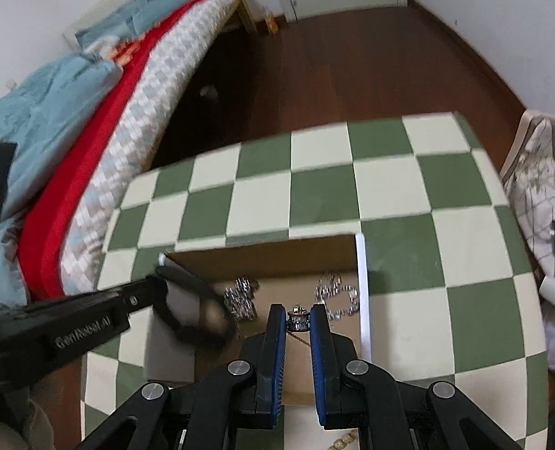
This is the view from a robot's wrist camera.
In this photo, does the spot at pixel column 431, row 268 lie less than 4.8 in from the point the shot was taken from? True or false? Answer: false
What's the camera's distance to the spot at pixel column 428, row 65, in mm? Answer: 1023 mm
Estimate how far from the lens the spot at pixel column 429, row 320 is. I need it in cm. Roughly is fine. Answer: 21 cm
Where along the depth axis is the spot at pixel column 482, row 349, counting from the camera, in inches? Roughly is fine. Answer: 7 in
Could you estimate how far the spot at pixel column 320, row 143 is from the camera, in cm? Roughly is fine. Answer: 34 cm
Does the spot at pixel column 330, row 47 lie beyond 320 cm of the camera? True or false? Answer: false
